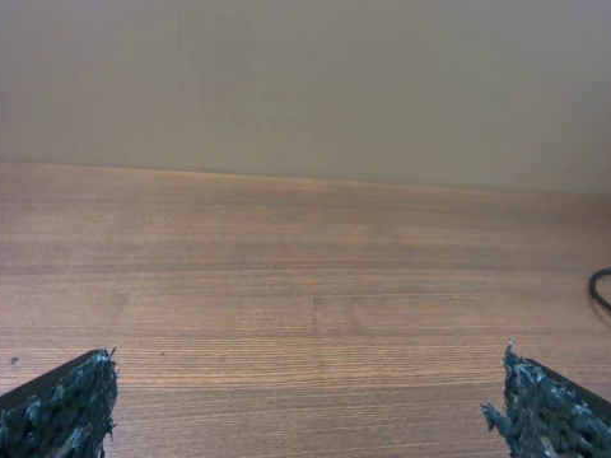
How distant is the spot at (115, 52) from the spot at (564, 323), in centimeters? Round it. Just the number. 60
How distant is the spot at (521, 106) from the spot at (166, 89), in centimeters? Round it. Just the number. 51
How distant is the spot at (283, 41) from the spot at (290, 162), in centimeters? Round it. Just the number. 17
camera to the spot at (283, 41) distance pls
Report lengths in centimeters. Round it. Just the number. 53
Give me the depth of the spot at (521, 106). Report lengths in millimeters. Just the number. 608
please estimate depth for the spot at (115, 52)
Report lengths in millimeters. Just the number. 524
